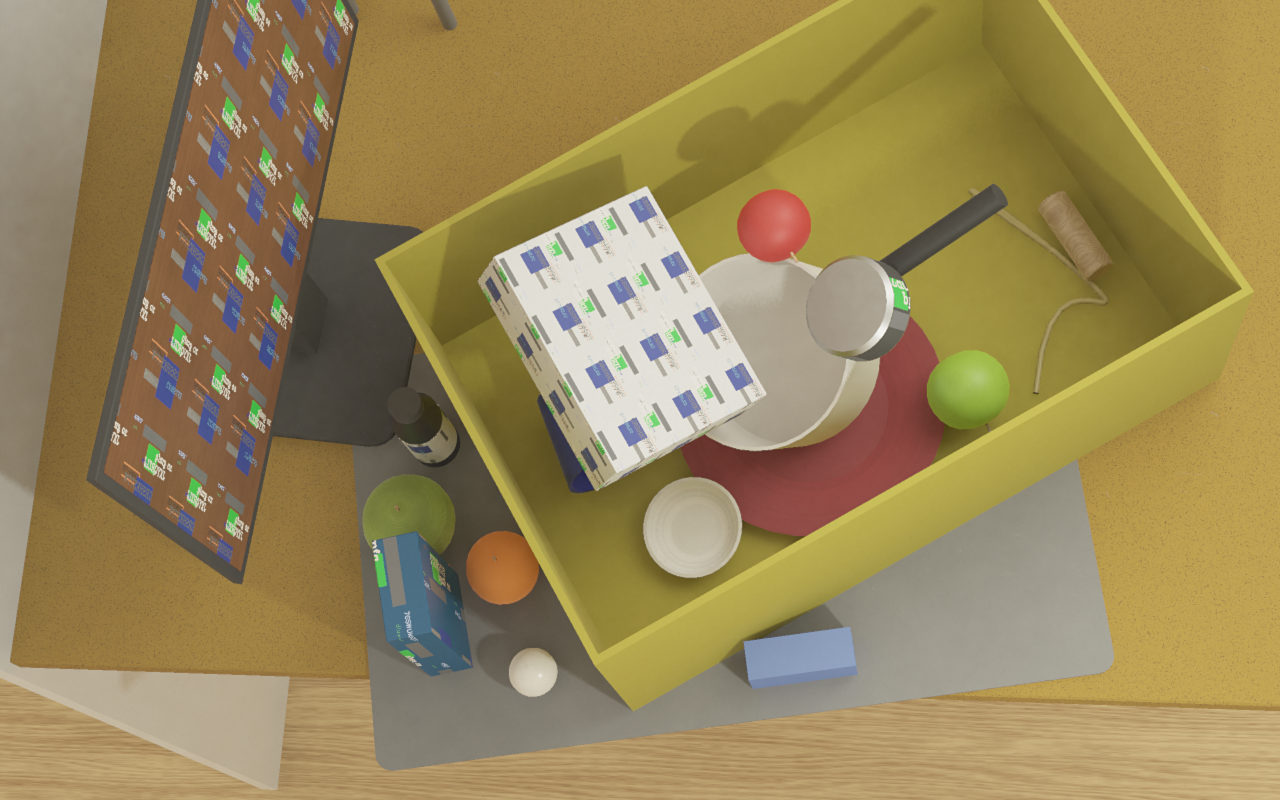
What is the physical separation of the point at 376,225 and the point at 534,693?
488mm

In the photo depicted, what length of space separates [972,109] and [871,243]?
0.537ft

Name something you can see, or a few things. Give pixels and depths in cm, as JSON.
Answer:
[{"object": "cylinder", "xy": [1075, 236], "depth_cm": 191.3}, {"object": "box", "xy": [421, 604], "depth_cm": 175.7}]

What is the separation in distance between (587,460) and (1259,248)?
0.654 metres

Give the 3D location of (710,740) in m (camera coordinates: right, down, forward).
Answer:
(0.090, 0.434, 2.701)

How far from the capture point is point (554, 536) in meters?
1.926

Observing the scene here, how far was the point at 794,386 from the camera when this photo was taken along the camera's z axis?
190.2 cm

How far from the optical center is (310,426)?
1.984 meters

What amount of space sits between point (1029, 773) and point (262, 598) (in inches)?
43.78

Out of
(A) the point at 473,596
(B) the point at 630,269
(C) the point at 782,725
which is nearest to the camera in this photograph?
(B) the point at 630,269

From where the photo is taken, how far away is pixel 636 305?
1.769 meters

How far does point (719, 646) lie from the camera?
1.820 metres

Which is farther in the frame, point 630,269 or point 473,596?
point 473,596

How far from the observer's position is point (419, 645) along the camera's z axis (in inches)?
70.29

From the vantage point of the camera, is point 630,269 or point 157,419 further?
point 630,269

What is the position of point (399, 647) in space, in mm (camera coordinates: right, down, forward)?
(-202, 208, 1779)

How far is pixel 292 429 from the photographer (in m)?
1.985

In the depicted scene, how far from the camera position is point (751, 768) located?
2684 mm
